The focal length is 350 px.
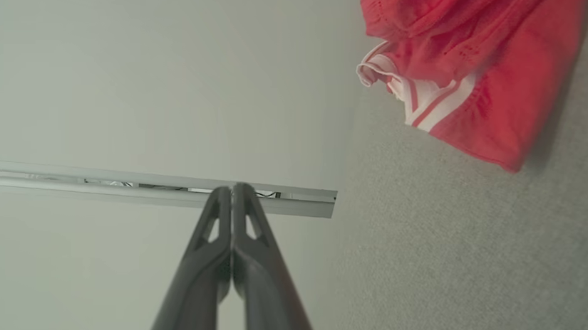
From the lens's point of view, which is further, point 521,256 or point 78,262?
point 78,262

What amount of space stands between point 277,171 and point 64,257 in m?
0.579

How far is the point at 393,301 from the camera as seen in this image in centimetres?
29.6

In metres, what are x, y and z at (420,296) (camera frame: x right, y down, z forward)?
(0.087, 0.092, 0.265)

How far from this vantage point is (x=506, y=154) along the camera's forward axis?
19.5 centimetres

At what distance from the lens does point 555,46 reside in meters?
0.187

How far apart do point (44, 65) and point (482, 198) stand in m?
0.781

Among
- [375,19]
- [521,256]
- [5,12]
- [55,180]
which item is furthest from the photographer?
[55,180]

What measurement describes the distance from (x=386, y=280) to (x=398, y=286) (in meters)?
0.017

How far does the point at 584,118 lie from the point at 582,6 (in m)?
0.053

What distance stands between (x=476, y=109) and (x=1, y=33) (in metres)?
0.821

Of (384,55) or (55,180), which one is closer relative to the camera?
(384,55)

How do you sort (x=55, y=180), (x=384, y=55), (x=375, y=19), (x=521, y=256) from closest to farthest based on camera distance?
1. (x=521, y=256)
2. (x=375, y=19)
3. (x=384, y=55)
4. (x=55, y=180)

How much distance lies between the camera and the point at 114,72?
2.210ft

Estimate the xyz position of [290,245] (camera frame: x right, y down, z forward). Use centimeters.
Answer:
(-1.1, 19.9, 87.5)

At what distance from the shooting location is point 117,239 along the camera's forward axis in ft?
2.636

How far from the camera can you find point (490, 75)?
21.4 centimetres

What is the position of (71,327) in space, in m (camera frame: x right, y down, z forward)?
(-0.607, 0.452, 0.871)

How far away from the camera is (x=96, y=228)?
787mm

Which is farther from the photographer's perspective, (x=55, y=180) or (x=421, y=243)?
(x=55, y=180)

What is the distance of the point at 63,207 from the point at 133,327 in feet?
1.271

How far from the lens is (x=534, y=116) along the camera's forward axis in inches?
7.49

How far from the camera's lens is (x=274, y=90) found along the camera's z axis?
0.741 metres
